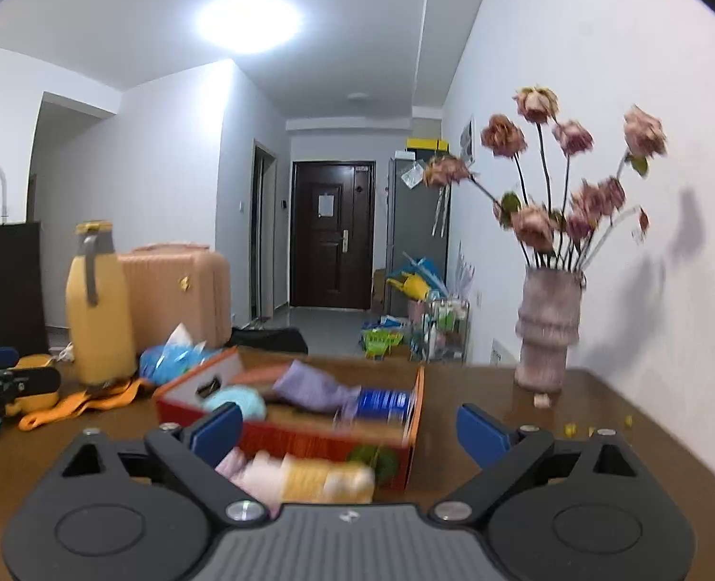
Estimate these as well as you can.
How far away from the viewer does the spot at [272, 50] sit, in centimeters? 258.3
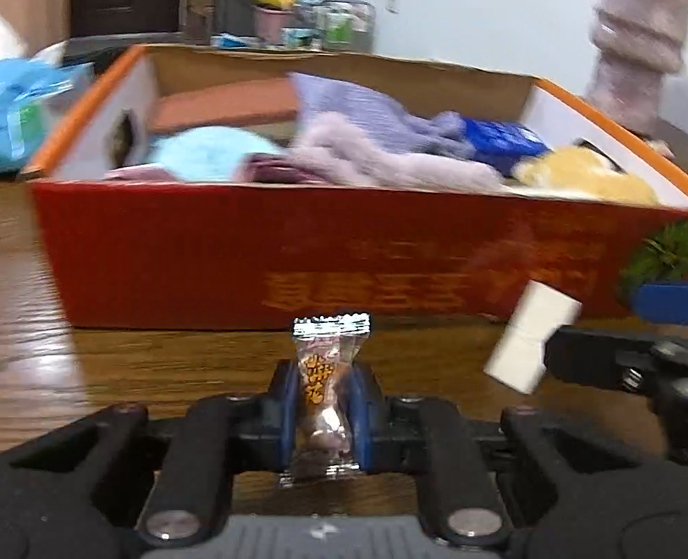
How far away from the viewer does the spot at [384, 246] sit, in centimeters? 19.5
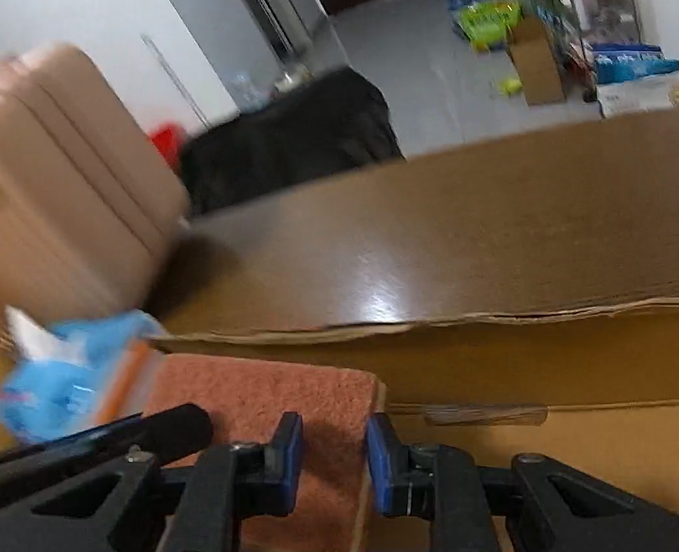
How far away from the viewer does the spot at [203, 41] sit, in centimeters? 236.6
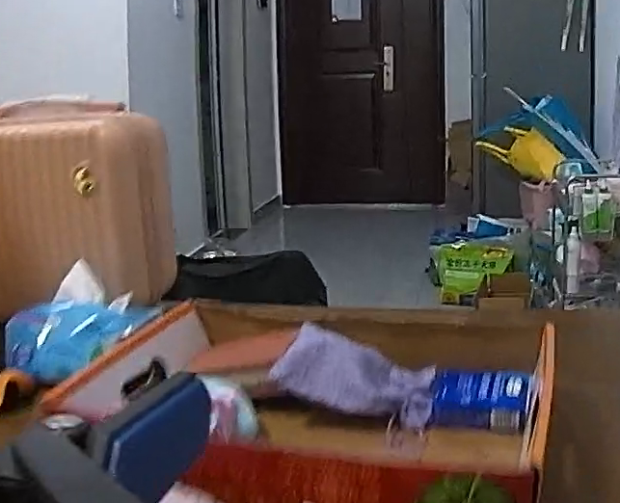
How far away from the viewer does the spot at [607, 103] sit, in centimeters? 269.0
